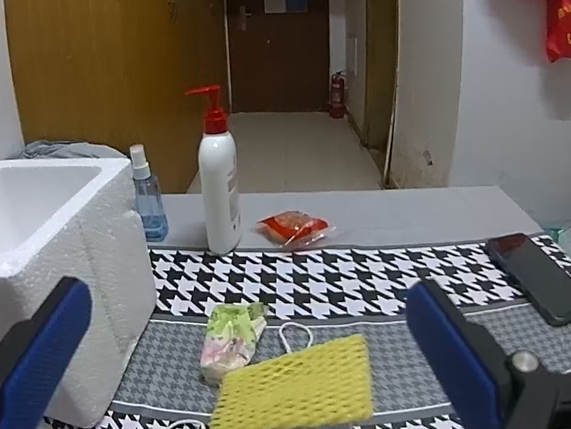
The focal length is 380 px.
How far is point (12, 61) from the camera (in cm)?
144.1
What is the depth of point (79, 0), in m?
1.314
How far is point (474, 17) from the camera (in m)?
1.100
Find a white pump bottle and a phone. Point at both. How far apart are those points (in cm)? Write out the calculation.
White pump bottle: pixel (219, 183), depth ≈ 42.9 cm
Phone: pixel (537, 277), depth ≈ 33.7 cm
Difference across the image ≈ 38.6 cm
Depth difference = 42.9 − 33.7 = 9.2 cm
Total distance = √(difference across the image² + depth difference²) = √(38.6² + 9.2²) = 39.7 cm
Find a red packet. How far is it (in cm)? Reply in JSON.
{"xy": [293, 227], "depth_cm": 47.0}
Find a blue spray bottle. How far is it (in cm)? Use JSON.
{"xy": [147, 200], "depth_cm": 48.3}
